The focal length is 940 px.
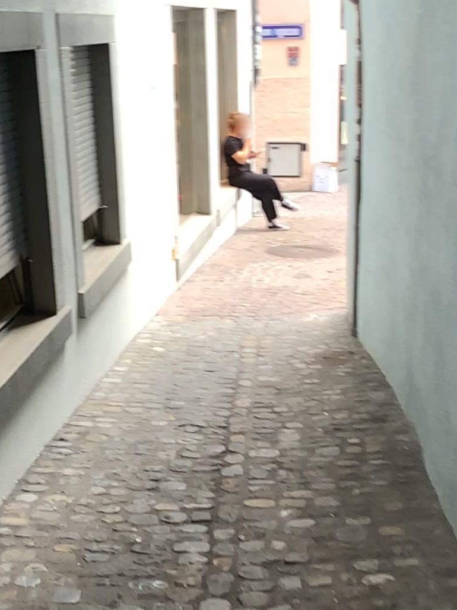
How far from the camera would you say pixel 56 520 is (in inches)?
136

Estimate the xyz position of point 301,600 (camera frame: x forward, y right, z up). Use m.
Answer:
(2.91, 0.22, -0.91)

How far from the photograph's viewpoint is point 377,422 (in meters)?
4.44

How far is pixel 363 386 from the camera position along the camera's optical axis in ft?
16.3

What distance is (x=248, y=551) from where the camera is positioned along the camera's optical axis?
10.6ft

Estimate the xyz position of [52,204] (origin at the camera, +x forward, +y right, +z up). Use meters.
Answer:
(4.27, -0.80, 0.45)

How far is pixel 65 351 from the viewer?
14.6ft

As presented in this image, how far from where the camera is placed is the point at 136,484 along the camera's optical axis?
3.78 m

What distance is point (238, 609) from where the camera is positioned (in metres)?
2.87

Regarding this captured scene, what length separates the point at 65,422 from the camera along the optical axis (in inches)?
175

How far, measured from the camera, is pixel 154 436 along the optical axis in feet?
14.2
